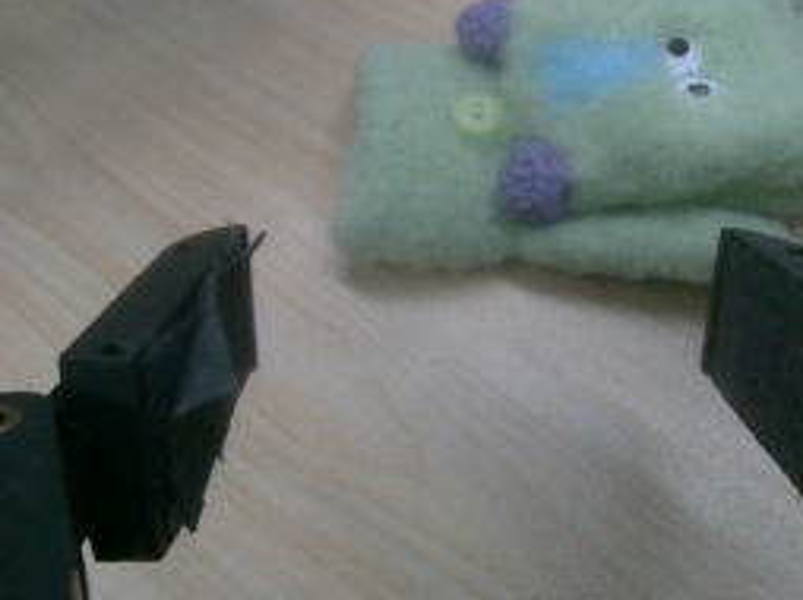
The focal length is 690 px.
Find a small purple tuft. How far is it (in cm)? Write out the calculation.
Position in the image: (535, 172)
Opposite edges: (535, 140), (535, 222)
Size in pixels = 222 - 140 = 82 px
Actual size ≈ 1.7 cm
Depth = focal length * actual size / size in pixels = 690 * 1.7 / 82 = 14.3 cm
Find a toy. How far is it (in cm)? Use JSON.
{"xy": [643, 112], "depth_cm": 13.4}
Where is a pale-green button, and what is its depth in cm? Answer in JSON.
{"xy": [478, 115], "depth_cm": 14.9}
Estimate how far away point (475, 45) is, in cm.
15.8
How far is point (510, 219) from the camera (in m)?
0.140
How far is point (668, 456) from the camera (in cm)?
12.6
